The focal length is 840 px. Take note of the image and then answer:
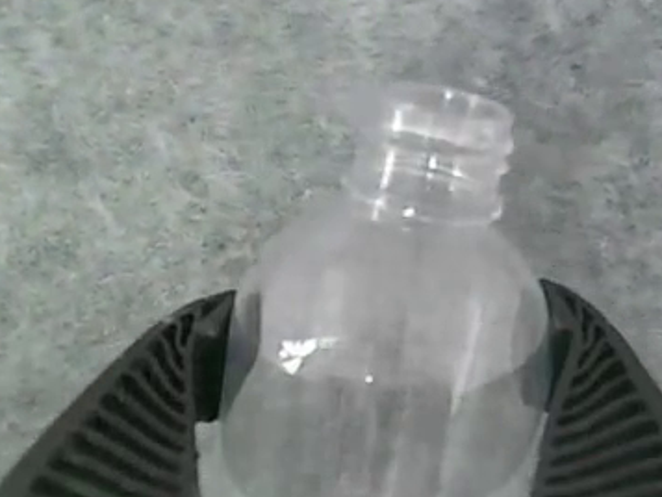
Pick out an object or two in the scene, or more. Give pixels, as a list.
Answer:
- clear uncapped bottle (384, 418)

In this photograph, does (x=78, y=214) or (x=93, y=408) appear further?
(x=78, y=214)

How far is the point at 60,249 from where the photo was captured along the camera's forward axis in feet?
0.684

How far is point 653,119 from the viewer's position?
0.199 metres

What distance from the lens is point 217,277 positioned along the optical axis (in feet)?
0.667

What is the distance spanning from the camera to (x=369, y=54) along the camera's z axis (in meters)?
0.208

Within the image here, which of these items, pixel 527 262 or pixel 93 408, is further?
pixel 527 262

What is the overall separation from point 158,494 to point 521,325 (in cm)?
6.0

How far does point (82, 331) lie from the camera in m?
0.205

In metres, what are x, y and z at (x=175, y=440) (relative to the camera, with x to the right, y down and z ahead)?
(-0.018, 0.022, 0.103)

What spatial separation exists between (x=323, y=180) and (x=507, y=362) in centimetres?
8.9

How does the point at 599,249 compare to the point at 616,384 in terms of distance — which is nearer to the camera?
the point at 616,384

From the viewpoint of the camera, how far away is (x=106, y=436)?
10.1 centimetres

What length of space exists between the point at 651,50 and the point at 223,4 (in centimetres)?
10.9

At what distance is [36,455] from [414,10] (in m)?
0.149

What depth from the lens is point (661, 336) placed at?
0.192 meters

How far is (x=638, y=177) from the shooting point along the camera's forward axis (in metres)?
0.197

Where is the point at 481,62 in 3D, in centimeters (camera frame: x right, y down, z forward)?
(3.7, -4.6, 20.5)
